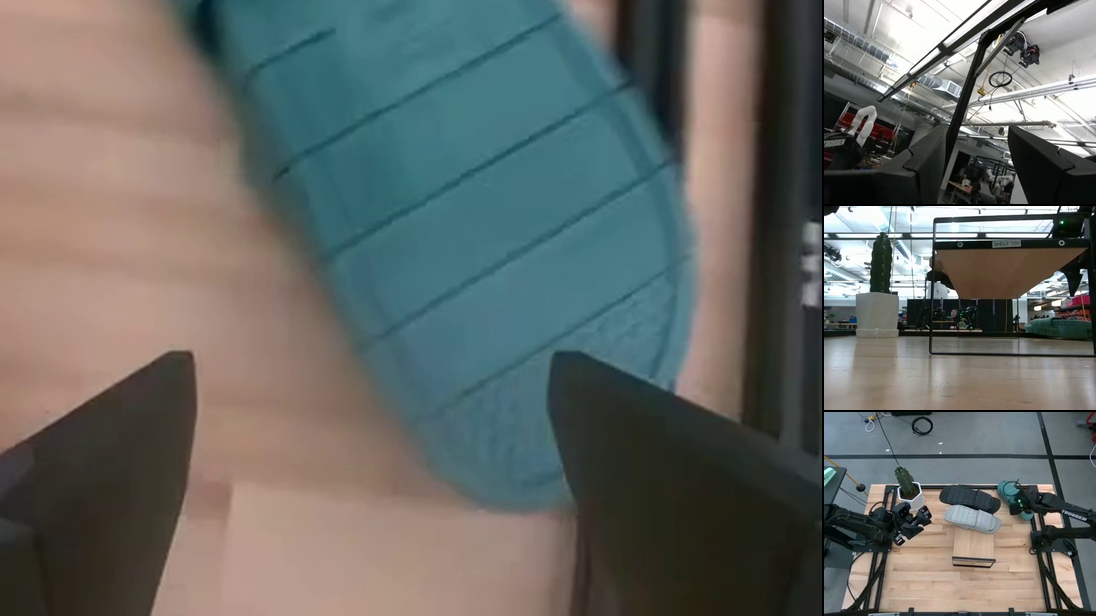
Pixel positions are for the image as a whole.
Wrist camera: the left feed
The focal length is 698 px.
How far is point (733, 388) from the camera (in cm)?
24.2
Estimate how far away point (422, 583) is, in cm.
23.1
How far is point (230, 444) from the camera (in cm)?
23.3
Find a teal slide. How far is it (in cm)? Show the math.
Position in the image: (463, 187)
Edges: (286, 216), (584, 37)
Span in pixels = √((584 − 286)² + (216 − 37)²) = 348 px
True span ≈ 9.7 cm
Depth = focal length × true span / span in pixels = 698 × 9.7 / 348 = 19.5 cm
